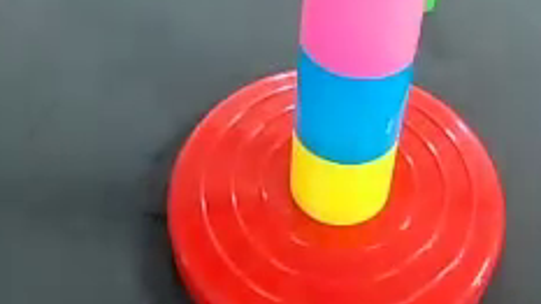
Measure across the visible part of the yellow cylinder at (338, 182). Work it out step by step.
True span ≈ 4.3 cm
Opposite edges: (291, 178), (388, 188)
Apparent span = sqrt((388 - 291)^2 + (188 - 178)^2) = 98 px
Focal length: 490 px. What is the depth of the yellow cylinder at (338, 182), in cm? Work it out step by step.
Depth = focal length * true span / apparent span = 490 * 4.3 / 98 = 21.5 cm
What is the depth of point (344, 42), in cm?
15.3
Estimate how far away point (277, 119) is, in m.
0.260
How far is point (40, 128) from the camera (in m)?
0.271
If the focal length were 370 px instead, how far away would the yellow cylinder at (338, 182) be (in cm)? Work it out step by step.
Depth = focal length * true span / apparent span = 370 * 4.3 / 98 = 16.2 cm
